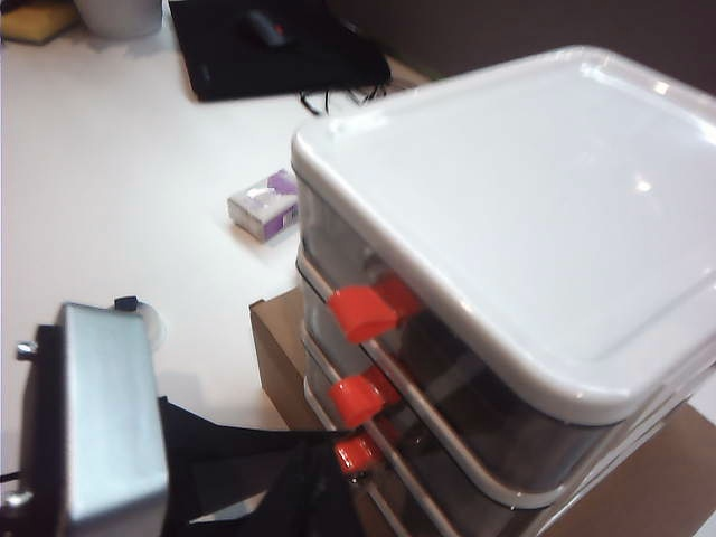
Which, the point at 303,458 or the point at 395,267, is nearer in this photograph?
the point at 303,458

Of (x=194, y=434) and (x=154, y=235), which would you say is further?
(x=154, y=235)

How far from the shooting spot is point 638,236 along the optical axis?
142mm

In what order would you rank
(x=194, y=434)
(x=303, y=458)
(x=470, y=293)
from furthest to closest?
(x=194, y=434) > (x=470, y=293) > (x=303, y=458)

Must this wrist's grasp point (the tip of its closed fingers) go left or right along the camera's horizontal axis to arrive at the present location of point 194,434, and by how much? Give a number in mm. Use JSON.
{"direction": "left", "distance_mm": 58}

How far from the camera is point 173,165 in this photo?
56.6 cm

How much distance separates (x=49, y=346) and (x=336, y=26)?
801 millimetres

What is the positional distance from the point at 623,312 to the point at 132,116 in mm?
650

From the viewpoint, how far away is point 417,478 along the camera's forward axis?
18.8 centimetres

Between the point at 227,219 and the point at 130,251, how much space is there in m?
0.093

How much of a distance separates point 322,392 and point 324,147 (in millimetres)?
131

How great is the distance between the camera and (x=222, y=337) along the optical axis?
0.404 metres

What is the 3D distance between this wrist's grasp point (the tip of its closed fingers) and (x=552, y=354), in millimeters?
54

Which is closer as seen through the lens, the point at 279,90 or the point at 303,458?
the point at 303,458

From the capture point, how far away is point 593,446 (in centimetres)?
11.7

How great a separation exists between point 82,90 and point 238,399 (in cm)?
52.8

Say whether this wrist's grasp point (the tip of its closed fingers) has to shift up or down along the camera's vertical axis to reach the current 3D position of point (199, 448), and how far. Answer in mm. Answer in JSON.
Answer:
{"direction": "down", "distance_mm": 33}

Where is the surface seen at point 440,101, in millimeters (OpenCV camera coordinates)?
(28, -61, 189)

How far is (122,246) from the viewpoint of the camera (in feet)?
1.542

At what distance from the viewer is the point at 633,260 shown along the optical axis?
0.135 meters

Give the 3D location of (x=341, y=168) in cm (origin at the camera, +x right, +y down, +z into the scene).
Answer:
(-0.7, -3.0, 15.3)

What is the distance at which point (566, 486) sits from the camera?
0.138m

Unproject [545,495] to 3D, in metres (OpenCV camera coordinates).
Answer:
(0.049, 0.062, 0.138)

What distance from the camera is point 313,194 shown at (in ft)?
0.519

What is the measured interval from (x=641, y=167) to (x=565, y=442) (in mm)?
100

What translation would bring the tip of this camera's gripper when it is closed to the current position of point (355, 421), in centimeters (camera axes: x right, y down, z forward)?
(0.6, 1.9, 8.9)

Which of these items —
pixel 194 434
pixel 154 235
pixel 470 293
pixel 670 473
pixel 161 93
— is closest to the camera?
pixel 470 293
